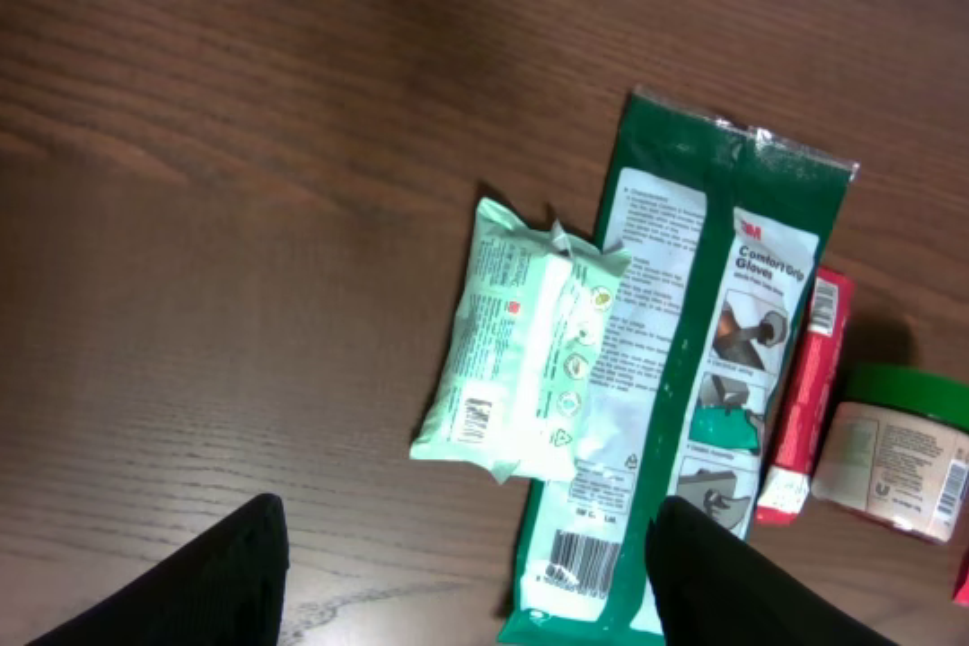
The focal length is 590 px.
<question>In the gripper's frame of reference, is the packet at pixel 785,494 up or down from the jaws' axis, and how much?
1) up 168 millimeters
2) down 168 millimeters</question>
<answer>2) down 168 millimeters</answer>
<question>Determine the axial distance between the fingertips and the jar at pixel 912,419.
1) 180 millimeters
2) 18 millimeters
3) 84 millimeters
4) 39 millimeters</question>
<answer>1) 180 millimeters</answer>
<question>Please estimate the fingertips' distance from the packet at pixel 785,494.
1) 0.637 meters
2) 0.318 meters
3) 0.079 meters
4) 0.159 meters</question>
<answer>2) 0.318 meters</answer>
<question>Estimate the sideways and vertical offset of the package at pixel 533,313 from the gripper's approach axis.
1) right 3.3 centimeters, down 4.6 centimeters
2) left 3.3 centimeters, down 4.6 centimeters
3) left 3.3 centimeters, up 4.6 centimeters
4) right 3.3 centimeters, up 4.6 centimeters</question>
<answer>1) right 3.3 centimeters, down 4.6 centimeters</answer>
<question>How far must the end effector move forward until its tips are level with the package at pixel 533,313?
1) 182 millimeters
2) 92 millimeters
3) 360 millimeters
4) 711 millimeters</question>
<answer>1) 182 millimeters</answer>
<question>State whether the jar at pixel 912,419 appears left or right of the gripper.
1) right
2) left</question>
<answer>1) right</answer>
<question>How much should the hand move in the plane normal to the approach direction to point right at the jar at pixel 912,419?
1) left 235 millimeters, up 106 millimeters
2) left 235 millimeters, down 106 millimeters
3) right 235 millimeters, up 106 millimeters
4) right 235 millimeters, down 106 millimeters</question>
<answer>4) right 235 millimeters, down 106 millimeters</answer>
